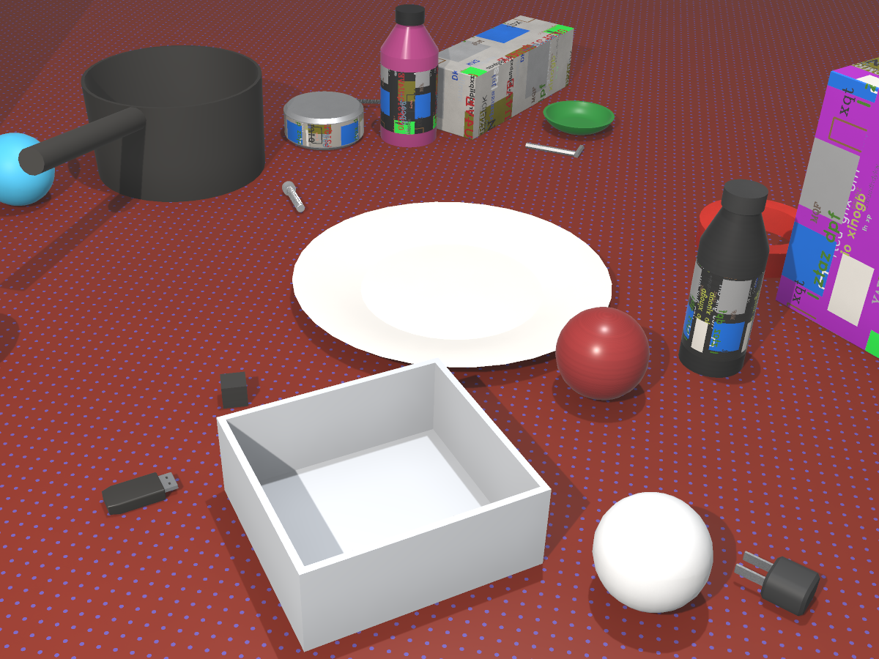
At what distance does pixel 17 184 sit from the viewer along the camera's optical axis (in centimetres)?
95.5

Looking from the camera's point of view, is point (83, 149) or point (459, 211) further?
point (459, 211)

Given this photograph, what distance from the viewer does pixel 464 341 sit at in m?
0.816

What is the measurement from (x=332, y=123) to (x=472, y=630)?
2.121 feet

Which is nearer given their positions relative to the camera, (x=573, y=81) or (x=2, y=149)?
(x=2, y=149)

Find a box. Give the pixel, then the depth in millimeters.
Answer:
(501, 74), 1149 millimeters

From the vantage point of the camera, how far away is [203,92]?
3.661 feet

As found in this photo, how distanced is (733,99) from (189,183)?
661 millimetres

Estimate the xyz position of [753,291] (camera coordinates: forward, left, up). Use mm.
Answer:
(758, -224, 27)

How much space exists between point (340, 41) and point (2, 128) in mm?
460

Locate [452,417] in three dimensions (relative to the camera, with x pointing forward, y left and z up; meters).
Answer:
(0.695, -0.008, -0.057)

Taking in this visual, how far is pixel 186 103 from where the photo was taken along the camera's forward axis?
112.3 cm

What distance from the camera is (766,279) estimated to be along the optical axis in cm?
91.8

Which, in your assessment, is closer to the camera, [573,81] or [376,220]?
[376,220]

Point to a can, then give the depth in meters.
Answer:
(324, 120), 1.095 meters

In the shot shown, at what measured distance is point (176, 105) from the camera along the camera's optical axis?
1.121 metres

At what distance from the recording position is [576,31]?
4.797 feet

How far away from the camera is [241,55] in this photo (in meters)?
1.073

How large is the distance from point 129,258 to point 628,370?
44.9 cm
